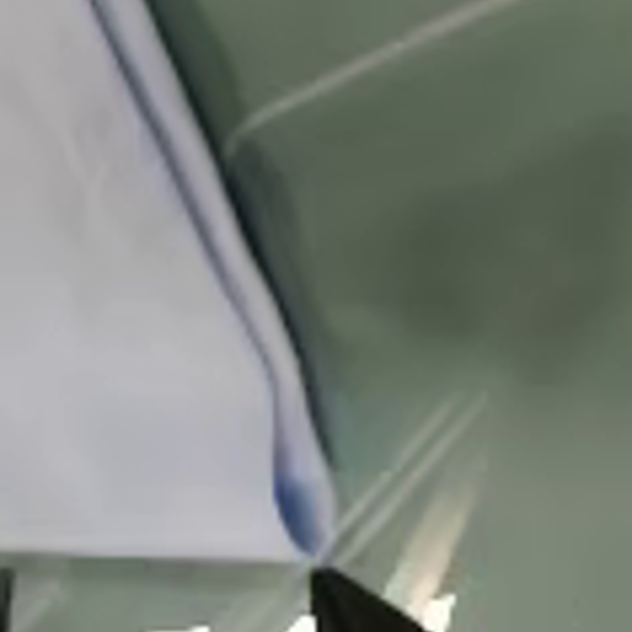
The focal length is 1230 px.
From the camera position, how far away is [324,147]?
0.192m

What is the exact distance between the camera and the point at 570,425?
195 millimetres

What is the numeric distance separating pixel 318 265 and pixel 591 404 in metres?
0.047

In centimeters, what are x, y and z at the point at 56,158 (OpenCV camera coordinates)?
(-4.6, -2.8, 21.4)

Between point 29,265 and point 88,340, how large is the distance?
0.060 ft

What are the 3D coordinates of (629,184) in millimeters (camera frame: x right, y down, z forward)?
(42, -18, 175)

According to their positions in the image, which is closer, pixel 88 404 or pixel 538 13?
pixel 538 13

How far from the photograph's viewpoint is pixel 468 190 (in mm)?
185

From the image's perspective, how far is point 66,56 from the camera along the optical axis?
0.666ft

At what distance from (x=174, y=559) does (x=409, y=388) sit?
0.076 metres

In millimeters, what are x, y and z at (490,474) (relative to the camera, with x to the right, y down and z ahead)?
(28, 26, 206)

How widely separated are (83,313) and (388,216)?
0.221 feet

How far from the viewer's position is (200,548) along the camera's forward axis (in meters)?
0.244

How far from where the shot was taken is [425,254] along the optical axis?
19.3 cm

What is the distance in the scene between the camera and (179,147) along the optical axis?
0.201 meters

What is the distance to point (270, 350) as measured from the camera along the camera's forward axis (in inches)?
8.40

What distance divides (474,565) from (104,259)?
0.277 ft

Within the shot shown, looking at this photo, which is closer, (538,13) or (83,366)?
(538,13)

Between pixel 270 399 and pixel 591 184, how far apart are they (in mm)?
70

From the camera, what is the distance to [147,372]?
0.229 metres
